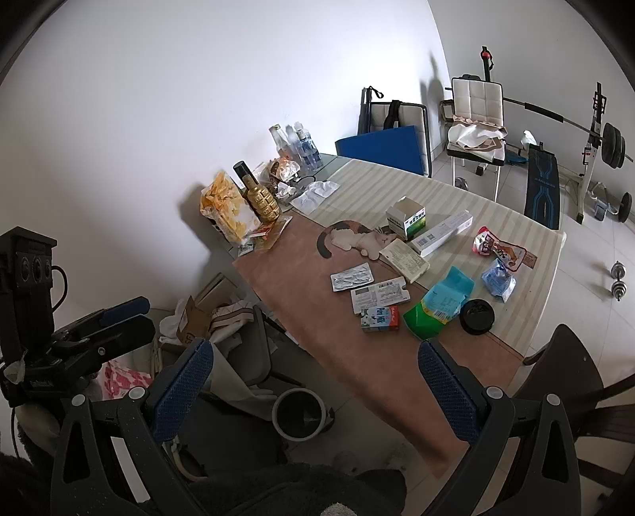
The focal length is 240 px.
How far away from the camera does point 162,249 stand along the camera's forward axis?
93.1 centimetres

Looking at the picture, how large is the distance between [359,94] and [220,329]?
4.790 ft

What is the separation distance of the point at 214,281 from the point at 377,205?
867mm

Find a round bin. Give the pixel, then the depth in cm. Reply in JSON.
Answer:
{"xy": [300, 413], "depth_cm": 106.5}

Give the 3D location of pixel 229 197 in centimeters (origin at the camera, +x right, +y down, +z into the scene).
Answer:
(-32.3, -26.2, 85.0)

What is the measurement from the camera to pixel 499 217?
0.599m

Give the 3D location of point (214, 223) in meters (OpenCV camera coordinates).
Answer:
(-0.406, -0.179, 0.916)

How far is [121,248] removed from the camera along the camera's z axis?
795 mm

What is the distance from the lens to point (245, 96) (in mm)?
830

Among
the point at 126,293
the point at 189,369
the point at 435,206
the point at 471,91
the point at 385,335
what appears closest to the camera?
the point at 189,369

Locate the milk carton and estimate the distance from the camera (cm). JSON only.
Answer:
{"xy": [380, 318], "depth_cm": 55.2}

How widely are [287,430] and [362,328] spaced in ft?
2.418

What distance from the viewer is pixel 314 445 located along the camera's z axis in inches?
40.44

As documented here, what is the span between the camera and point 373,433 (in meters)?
0.975

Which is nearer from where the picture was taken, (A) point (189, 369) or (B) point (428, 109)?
(A) point (189, 369)

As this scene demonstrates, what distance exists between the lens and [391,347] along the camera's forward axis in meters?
0.529

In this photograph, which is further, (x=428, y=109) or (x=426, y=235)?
(x=428, y=109)

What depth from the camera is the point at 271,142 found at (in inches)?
40.68

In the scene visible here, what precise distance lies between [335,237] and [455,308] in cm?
44.3
